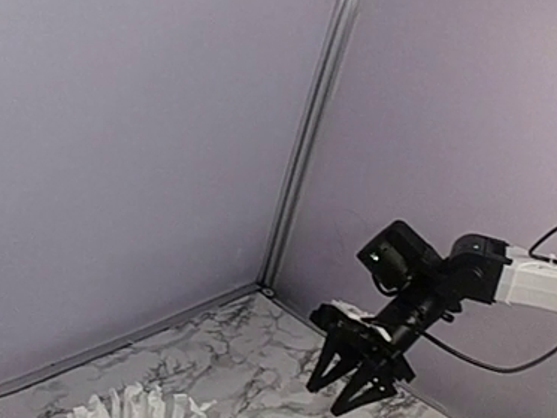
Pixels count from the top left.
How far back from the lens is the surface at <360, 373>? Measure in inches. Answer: 21.1 in
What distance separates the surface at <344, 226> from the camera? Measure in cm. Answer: 103.6 cm
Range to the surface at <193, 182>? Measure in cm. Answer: 87.0 cm
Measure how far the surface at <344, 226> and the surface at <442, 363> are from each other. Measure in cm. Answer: 34.7 cm
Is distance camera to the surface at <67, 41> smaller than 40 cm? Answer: no
